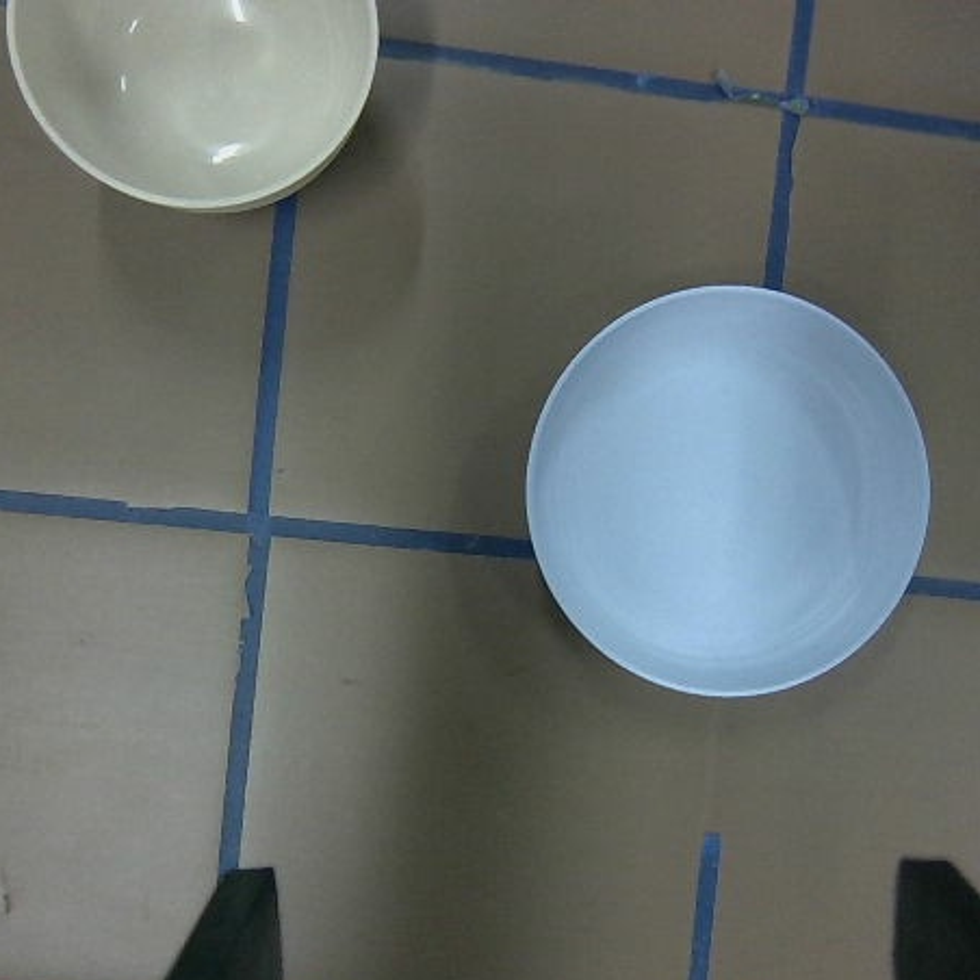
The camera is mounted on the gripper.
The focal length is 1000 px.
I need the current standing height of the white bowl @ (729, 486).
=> Approximately 22mm
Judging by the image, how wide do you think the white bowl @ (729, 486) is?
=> Approximately 202mm
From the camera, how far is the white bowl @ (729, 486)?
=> Approximately 523mm
